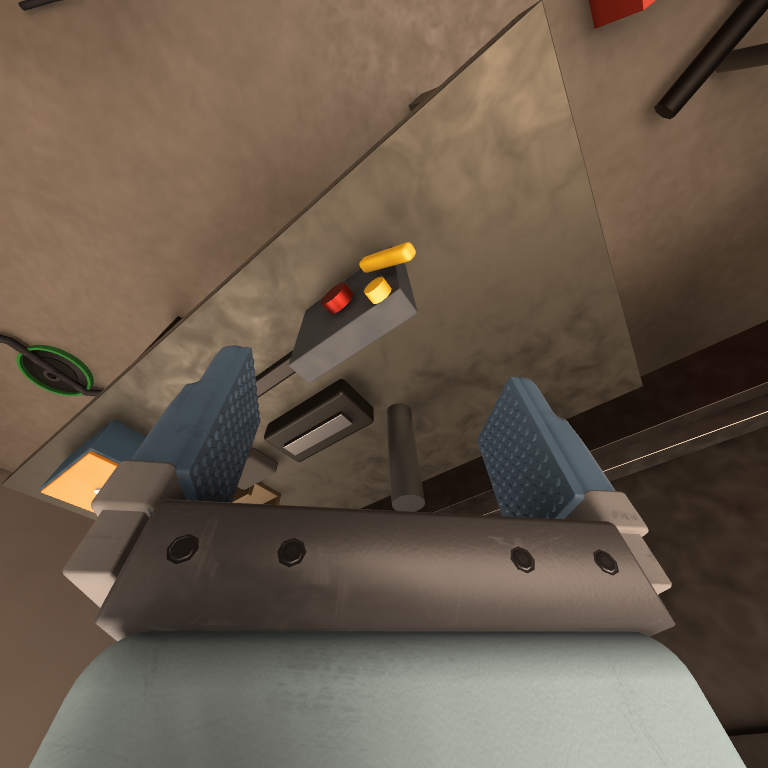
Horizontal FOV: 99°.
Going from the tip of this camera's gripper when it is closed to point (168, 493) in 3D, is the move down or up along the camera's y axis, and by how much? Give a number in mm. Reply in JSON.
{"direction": "down", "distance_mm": 17}

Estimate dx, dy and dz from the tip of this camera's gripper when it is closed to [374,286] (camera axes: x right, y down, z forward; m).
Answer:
(-0.009, -0.115, 0.233)

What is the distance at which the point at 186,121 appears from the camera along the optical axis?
1.043 m

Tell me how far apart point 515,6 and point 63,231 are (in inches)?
66.16

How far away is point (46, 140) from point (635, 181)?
2.030 meters

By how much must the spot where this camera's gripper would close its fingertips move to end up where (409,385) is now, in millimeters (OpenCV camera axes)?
(54, -3, 541)

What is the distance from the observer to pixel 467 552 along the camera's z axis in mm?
62

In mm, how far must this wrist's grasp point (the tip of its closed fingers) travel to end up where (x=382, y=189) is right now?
418

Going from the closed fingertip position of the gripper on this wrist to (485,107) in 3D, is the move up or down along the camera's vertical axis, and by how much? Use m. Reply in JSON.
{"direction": "up", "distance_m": 0.343}

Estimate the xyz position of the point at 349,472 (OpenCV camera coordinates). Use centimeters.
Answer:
(-9.0, 23.1, 85.1)

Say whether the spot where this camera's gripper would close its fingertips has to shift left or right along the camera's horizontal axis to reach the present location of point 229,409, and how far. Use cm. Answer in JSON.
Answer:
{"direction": "left", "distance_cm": 4.3}

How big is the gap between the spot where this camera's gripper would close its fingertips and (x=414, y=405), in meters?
0.582

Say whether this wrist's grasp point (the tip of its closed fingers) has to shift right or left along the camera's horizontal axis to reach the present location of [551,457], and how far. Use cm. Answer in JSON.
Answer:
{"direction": "right", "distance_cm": 5.1}

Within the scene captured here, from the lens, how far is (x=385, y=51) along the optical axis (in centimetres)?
96.2

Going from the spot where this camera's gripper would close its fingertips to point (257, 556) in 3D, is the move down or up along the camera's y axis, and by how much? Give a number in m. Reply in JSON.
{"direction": "down", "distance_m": 0.023}

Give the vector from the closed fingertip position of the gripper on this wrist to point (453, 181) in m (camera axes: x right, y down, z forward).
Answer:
(0.097, -0.283, 0.314)

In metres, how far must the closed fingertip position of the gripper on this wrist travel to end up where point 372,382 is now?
0.532

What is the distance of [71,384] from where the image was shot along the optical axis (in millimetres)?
1626

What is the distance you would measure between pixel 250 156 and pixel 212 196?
20.4cm

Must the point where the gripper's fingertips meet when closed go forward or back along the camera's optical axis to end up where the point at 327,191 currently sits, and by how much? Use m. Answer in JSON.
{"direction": "forward", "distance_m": 0.316}
